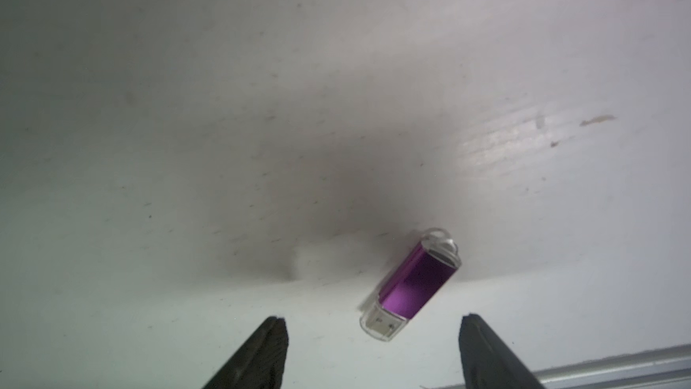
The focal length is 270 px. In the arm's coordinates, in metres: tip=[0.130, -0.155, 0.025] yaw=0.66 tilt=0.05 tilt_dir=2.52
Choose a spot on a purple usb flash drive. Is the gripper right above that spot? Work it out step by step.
Purple usb flash drive: at (410, 284)
Where the gripper would land: (376, 291)
Offset right in the picture ≈ 0.014 m
Offset up in the picture ≈ 0.007 m
Picture right, in the arm's axes = (cos(yaw), sin(yaw)) = (cos(0.66), sin(0.66)) = (0.790, 0.613)
Picture up, in the arm's axes = (-sin(yaw), cos(yaw)) = (-0.613, 0.790)
Move = offset right × picture right + offset up × picture up = 0.014 × (0.790, 0.613) + 0.007 × (-0.613, 0.790) = (0.007, 0.014) m
Goal = tip + move = (0.130, -0.155) + (0.007, 0.014) = (0.137, -0.141) m
Length of the move = √(0.007² + 0.014²) = 0.016 m
Lined up (within 0.02 m)? 0.016 < 0.02, so yes
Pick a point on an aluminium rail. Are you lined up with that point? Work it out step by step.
Aluminium rail: at (616, 366)
Where the gripper would land: (376, 291)
Offset right in the picture ≈ 0.119 m
Offset up in the picture ≈ -0.049 m
Picture right, in the arm's axes = (cos(yaw), sin(yaw)) = (cos(0.66), sin(0.66)) = (0.790, 0.613)
Picture up, in the arm's axes = (-sin(yaw), cos(yaw)) = (-0.613, 0.790)
Move = offset right × picture right + offset up × picture up = 0.119 × (0.790, 0.613) + (-0.049) × (-0.613, 0.790) = (0.124, 0.034) m
Goal = tip + move = (0.130, -0.155) + (0.124, 0.034) = (0.254, -0.121) m
Length of the move = √(0.124² + 0.034²) = 0.129 m
Lined up (within 0.02 m)? 0.129 ≥ 0.02, so no
